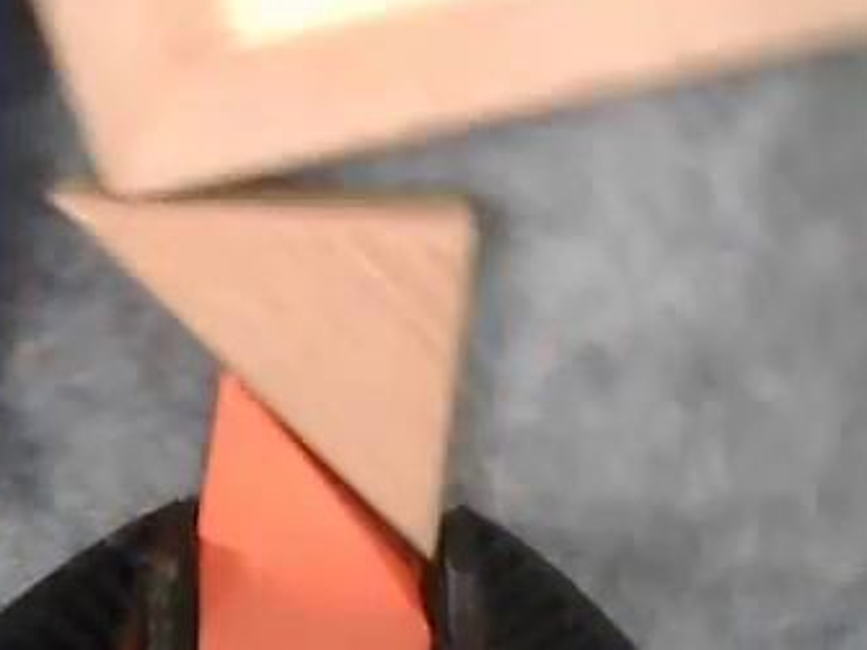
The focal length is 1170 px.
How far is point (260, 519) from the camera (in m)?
0.12
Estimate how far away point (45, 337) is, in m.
0.11
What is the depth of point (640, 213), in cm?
10.6
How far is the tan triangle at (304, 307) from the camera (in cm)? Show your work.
Real size: about 2.3 cm
Endpoints: (239, 376), (413, 195)
Size in pixels = sqrt((413 - 239)^2 + (376 - 195)^2) = 251 px
Distance from the camera = focal length * real size / size in pixels = 1170 * 2.3 / 251 = 10.7 cm
